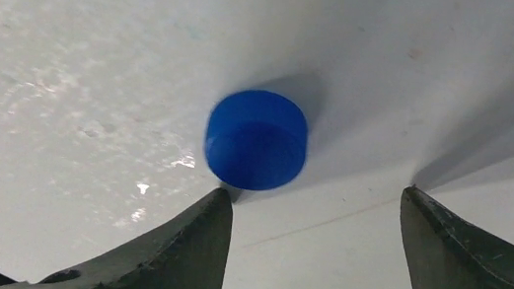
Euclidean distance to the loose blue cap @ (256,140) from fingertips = 42 millimeters
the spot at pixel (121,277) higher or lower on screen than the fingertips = lower
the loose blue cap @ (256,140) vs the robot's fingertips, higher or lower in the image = higher
